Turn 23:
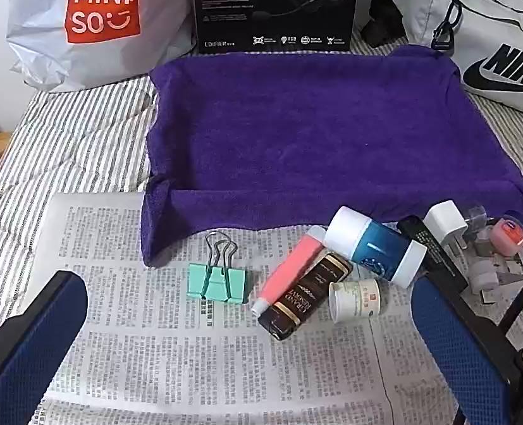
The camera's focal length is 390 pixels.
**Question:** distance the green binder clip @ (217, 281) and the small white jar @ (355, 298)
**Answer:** 9.9 centimetres

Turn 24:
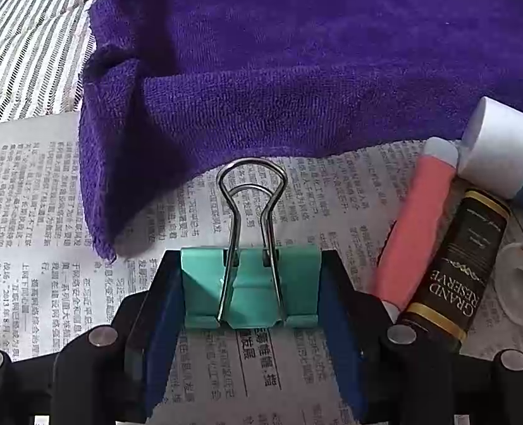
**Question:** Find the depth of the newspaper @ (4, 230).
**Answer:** 13.0 centimetres

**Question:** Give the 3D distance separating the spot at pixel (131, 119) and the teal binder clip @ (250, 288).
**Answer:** 6.3 centimetres

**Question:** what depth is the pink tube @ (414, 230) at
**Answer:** 12.8 centimetres

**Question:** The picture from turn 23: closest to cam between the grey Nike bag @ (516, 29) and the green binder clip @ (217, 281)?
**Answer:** the green binder clip

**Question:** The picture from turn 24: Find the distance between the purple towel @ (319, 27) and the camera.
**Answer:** 19.7 centimetres

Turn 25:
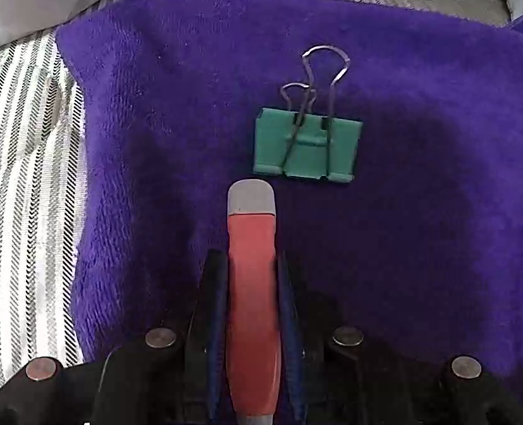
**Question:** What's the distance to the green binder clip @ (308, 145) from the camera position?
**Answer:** 15.3 centimetres

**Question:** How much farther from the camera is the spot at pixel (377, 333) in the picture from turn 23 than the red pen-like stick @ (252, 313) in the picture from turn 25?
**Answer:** 15.1 centimetres

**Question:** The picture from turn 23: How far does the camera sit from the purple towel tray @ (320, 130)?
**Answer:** 38.9 centimetres

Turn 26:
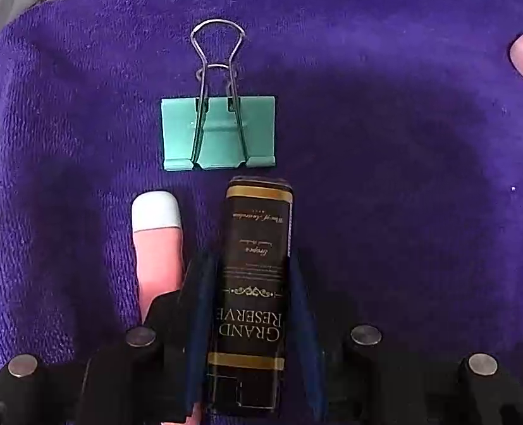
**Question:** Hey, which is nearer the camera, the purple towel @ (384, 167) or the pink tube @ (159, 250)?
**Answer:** the pink tube

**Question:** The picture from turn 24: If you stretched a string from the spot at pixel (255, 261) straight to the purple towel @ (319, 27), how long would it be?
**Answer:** 14.7 centimetres

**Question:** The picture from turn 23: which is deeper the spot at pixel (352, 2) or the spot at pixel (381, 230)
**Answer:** the spot at pixel (352, 2)

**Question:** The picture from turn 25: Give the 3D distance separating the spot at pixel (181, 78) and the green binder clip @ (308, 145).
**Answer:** 6.0 centimetres

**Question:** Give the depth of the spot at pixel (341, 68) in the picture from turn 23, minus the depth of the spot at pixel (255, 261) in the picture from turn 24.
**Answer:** 31.0 centimetres

